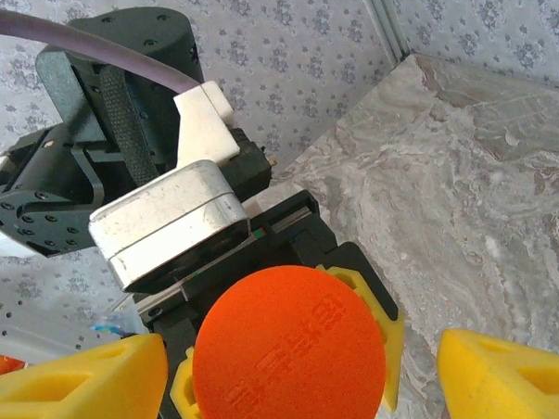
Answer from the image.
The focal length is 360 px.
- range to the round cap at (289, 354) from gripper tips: 5 mm
